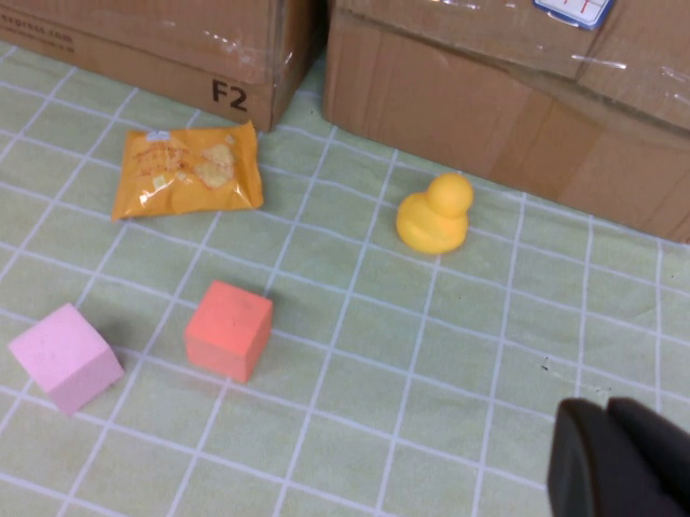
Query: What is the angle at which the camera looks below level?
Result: about 54°
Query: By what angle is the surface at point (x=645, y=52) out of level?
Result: about 89°
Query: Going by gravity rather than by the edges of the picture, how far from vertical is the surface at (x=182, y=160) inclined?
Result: about 81°
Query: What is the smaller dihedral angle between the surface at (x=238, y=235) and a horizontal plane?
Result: about 0°
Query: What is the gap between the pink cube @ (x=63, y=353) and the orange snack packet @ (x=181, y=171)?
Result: about 83 mm
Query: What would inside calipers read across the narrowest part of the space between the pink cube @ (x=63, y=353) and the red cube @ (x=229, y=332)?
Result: about 33 mm
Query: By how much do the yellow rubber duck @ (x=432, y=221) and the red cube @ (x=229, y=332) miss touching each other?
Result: about 109 mm
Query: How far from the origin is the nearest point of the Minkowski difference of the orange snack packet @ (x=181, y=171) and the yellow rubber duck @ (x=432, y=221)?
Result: about 87 mm
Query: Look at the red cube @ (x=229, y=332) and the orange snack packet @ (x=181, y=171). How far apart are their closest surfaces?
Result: about 74 mm
